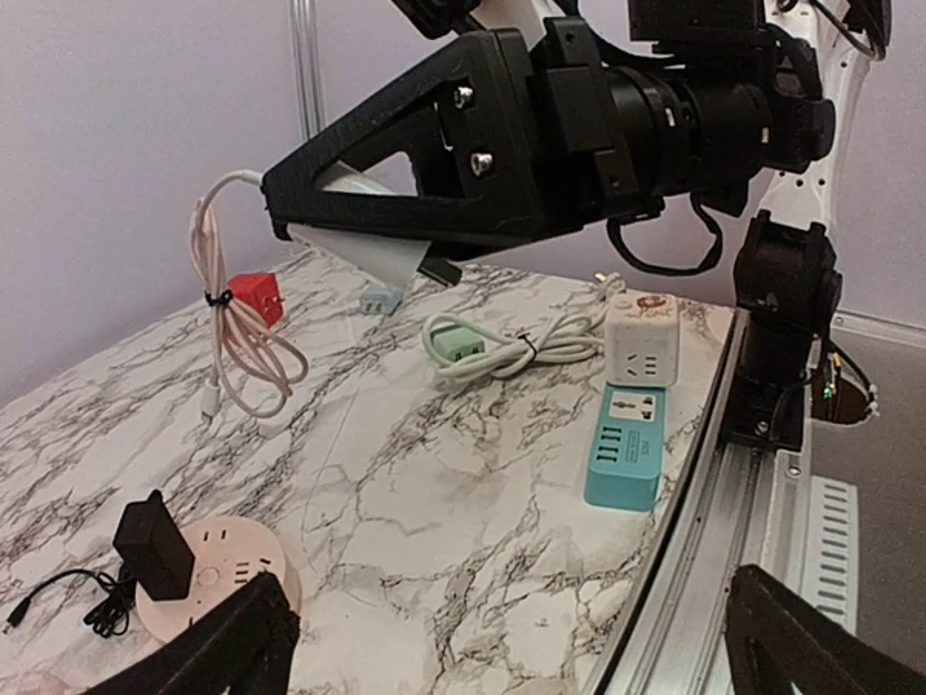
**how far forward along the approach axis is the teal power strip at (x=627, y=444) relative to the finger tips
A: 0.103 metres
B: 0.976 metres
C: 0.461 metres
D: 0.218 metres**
D

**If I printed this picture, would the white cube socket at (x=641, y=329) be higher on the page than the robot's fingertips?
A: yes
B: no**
A

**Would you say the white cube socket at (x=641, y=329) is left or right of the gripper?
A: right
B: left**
A

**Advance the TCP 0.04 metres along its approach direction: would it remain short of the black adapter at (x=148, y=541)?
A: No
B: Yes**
B

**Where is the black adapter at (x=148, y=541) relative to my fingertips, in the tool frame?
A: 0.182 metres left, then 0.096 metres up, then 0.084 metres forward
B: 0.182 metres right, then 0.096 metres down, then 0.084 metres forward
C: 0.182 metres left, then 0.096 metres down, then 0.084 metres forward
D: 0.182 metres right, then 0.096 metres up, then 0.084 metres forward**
C

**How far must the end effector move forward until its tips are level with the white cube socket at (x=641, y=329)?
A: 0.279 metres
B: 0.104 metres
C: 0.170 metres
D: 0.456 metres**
A

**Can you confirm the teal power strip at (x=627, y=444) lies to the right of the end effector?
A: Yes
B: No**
A

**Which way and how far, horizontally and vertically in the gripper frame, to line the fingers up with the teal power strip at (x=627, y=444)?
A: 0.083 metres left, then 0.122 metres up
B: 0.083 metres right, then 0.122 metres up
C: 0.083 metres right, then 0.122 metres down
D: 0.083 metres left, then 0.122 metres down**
C

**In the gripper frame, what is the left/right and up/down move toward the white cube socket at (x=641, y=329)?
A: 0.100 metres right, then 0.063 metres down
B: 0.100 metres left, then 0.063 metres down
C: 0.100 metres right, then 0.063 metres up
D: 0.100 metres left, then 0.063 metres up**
A

